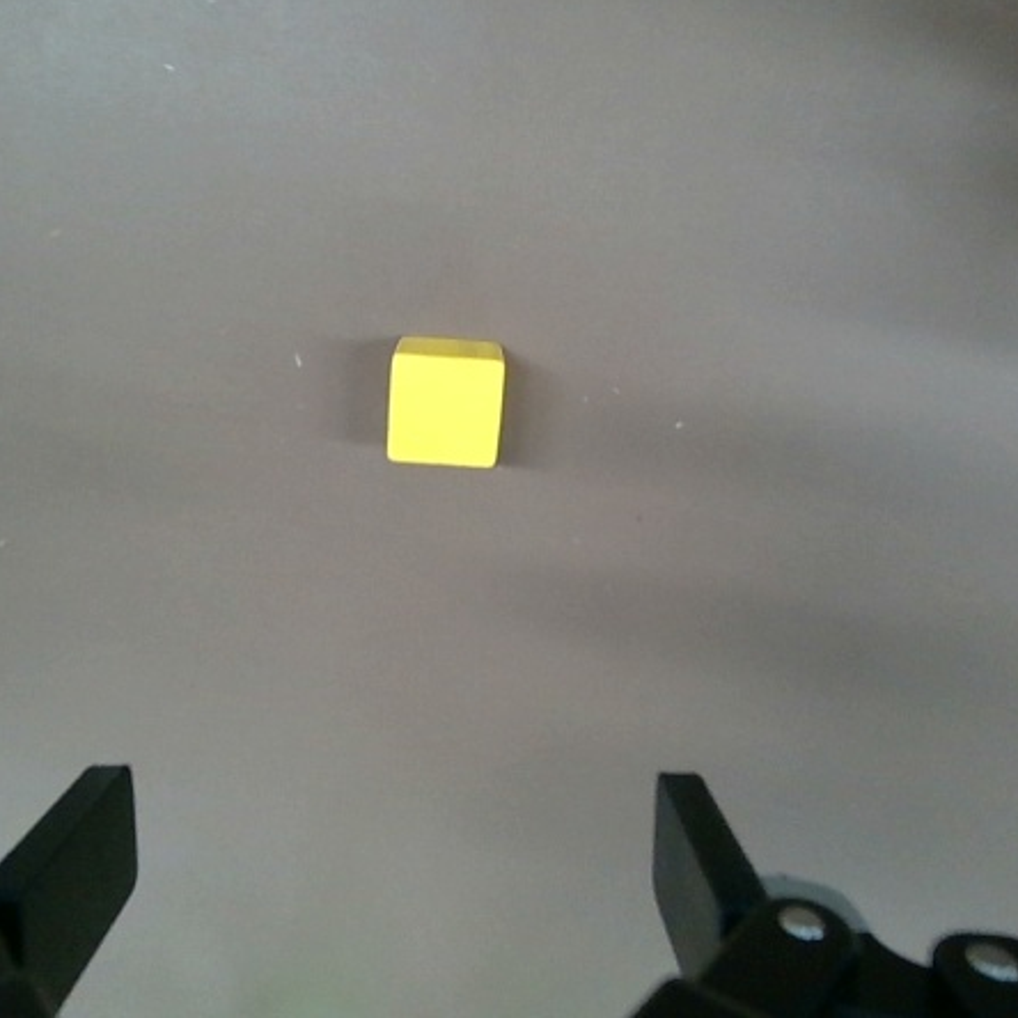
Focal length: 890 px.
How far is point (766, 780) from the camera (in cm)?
50.6
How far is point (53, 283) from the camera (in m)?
0.433
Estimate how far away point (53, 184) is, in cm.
41.9
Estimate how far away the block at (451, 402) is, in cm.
39.8
